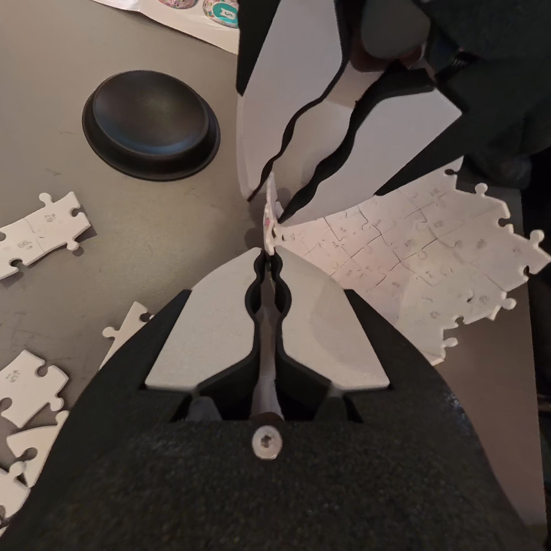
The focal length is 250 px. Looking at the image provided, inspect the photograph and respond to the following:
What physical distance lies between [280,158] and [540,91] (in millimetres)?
156

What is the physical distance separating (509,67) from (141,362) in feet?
0.437

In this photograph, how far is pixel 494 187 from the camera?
27.4cm

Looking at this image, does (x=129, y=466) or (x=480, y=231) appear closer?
(x=129, y=466)

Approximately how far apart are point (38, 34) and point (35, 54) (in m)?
0.018

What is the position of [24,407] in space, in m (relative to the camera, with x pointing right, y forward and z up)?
(-0.123, 0.122, -0.064)

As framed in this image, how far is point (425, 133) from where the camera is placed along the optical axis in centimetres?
8.9

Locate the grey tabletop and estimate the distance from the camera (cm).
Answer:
(53, 99), 16.2 cm

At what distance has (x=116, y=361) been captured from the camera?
69mm

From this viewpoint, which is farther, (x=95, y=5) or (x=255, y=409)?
(x=95, y=5)

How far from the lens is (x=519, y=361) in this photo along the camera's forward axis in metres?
0.224

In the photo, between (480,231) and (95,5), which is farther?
(95,5)

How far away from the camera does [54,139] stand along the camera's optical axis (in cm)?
15.7

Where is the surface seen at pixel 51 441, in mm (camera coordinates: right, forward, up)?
(-109, 123, -80)

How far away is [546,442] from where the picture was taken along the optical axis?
0.963ft

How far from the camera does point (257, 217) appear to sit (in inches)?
7.31

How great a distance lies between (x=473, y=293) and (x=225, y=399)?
0.149 metres

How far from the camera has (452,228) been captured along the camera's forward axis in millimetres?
155
